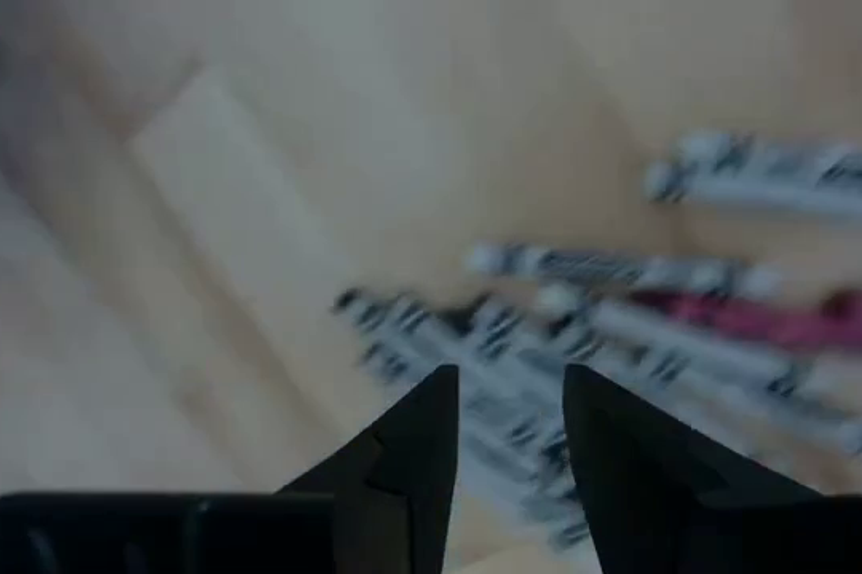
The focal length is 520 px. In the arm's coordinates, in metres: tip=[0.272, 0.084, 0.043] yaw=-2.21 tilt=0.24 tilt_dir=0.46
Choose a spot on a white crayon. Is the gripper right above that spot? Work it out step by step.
White crayon: at (707, 276)
Spot straight below the gripper: (538, 313)
Offset right in the image ≈ 0.046 m
Offset up in the image ≈ 0.013 m
Image right, in the arm's axes = (cos(yaw), sin(yaw)) = (cos(-2.21), sin(-2.21)) = (-0.597, -0.803)
Image up, in the arm's axes = (-sin(yaw), cos(yaw)) = (0.803, -0.597)
Move = offset right × image right + offset up × image up = 0.046 × (-0.597, -0.803) + 0.013 × (0.803, -0.597) = (-0.017, -0.045) m
New position = tip + move = (0.272, 0.084) + (-0.017, -0.045) = (0.255, 0.039) m
Length of the move = √((-0.017)² + (-0.045)²) = 0.048 m
Lined up (within 0.02 m)? 0.048 ≥ 0.02, so no
